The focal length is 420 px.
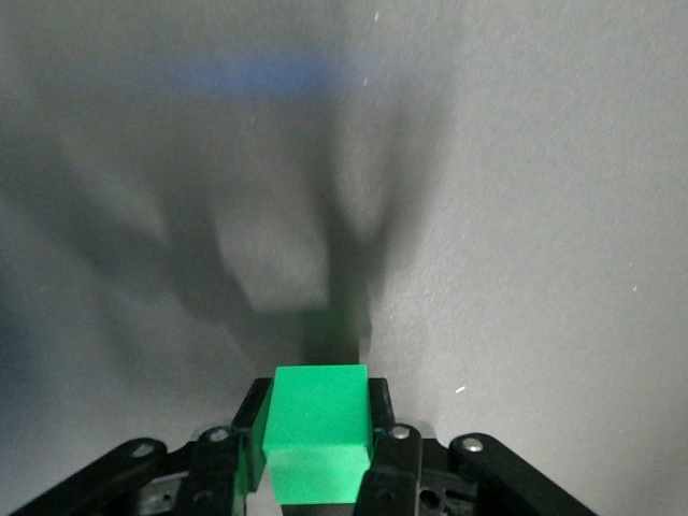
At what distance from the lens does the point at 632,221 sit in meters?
0.144

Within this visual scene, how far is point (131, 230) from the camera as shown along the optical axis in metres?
0.139

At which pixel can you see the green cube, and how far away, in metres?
(317, 445), 0.127 metres

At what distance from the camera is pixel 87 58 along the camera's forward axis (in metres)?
0.111

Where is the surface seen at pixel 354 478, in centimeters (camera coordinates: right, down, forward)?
(0.2, 7.0, 13.5)

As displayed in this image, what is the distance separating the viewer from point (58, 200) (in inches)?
5.18

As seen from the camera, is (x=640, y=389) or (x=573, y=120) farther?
(x=640, y=389)

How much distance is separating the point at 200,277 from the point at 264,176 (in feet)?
0.152

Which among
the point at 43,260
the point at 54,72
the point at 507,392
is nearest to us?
the point at 54,72

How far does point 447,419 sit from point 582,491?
0.360 feet

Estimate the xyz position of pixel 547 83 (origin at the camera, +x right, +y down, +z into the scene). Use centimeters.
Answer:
(5.8, -5.2, 11.9)

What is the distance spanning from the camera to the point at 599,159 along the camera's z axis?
0.431ft

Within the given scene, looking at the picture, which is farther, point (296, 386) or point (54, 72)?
point (296, 386)

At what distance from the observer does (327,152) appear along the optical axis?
127mm

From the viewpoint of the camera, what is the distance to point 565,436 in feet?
0.677

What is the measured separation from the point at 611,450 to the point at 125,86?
26.7cm

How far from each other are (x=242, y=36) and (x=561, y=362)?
0.173m

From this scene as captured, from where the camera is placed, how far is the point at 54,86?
0.374 ft
